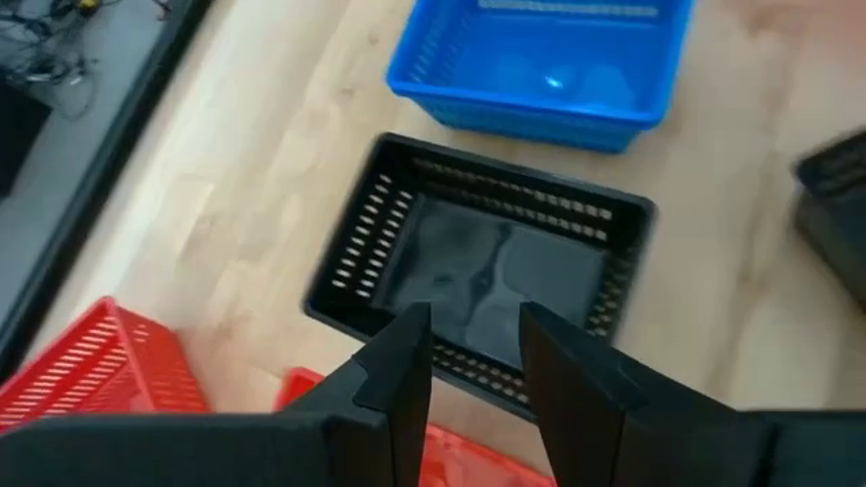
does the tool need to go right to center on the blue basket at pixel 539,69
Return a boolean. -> True
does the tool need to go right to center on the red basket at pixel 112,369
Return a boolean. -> False
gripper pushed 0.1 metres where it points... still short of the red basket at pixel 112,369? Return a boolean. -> True
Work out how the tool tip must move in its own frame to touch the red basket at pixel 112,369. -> Left by 0.262 metres / down by 0.148 metres / forward by 0.186 metres
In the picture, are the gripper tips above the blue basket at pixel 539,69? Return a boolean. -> False
